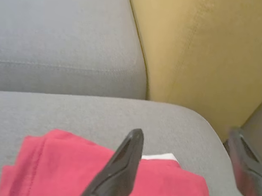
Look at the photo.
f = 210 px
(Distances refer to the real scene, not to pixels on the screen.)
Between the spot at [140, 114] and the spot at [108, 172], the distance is 29.6 centimetres.
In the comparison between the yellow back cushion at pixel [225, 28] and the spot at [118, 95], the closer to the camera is the yellow back cushion at pixel [225, 28].
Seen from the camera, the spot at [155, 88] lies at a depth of 51.7 centimetres.
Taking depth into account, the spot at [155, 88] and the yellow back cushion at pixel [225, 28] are 21.8 centimetres apart.
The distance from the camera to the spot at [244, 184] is 7.2 centimetres.
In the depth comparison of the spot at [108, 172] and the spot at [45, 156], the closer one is the spot at [108, 172].
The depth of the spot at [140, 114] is 37.6 centimetres.
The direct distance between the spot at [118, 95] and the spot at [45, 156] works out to 30.8 centimetres.
